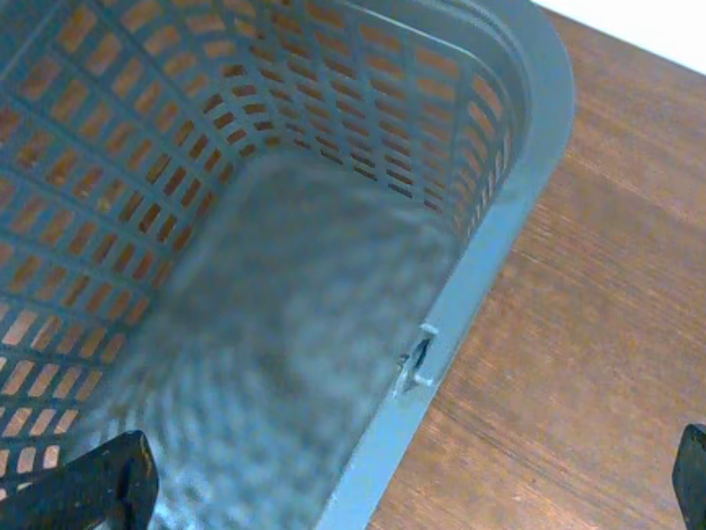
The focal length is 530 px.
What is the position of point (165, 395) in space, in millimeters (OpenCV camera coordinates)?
(-161, 114, 482)

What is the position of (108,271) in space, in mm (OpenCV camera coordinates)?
(-185, 5, 431)

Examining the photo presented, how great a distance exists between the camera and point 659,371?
0.427 m

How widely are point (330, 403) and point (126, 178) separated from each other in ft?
0.761

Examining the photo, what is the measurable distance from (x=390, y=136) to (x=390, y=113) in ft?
0.098

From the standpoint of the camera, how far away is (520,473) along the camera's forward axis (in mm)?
431

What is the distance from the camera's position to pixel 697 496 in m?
0.081

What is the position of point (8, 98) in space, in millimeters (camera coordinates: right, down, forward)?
(-172, -84, 291)

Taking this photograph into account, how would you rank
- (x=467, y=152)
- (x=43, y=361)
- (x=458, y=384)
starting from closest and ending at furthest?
(x=467, y=152)
(x=43, y=361)
(x=458, y=384)

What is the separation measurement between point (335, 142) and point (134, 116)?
161 millimetres

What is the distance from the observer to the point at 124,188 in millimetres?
406

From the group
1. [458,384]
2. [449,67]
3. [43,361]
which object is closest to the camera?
[449,67]

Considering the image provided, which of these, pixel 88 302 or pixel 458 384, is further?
pixel 458 384

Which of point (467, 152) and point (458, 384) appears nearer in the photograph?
point (467, 152)

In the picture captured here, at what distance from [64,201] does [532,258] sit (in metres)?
0.368

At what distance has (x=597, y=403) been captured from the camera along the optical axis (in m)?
0.432

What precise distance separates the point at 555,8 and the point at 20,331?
0.569 meters

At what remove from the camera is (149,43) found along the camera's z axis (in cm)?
37.4

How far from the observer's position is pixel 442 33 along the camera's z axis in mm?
256

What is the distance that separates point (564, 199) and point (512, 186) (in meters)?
0.318

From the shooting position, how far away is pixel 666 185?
469 millimetres

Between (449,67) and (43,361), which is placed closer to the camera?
(449,67)

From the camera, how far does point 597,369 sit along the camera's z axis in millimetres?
439
